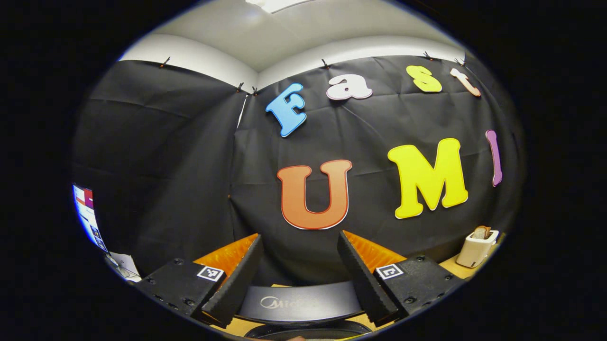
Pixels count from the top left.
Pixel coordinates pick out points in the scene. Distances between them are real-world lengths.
Between the spot at x=331, y=230 and the spot at x=296, y=171, what's the distance? Use a full sentence.
Answer: The distance from the spot at x=331, y=230 to the spot at x=296, y=171 is 29.5 cm.
how much farther is the spot at x=286, y=158 compared to the spot at x=331, y=230
Use a full sentence.
Answer: Taking the spot at x=331, y=230 as the reference, the spot at x=286, y=158 is farther away by 16.8 cm.
If I'm looking through this camera, how far away is the spot at x=344, y=160? Use a full sentence.
Answer: The spot at x=344, y=160 is at a depth of 54.4 cm.
How far back from the lens is the spot at x=390, y=108? Use a full sentence.
Answer: The camera sees the spot at x=390, y=108 at a depth of 48.8 cm.
